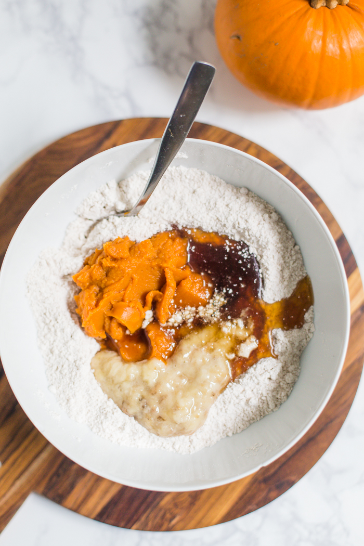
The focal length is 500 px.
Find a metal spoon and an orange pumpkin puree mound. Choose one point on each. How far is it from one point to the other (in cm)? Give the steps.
Metal spoon: pixel (177, 128), depth ≈ 33.1 cm
Orange pumpkin puree mound: pixel (139, 292), depth ≈ 37.0 cm
Difference in the image plane ≈ 11.4 cm
Depth difference = 37.0 - 33.1 = 3.9 cm
Total distance = √(difference in the image plane² + depth difference²) = √(11.4² + 3.9²) = 12.0 cm
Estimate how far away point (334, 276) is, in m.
0.34
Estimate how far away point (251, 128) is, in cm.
38.9
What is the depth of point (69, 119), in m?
0.39
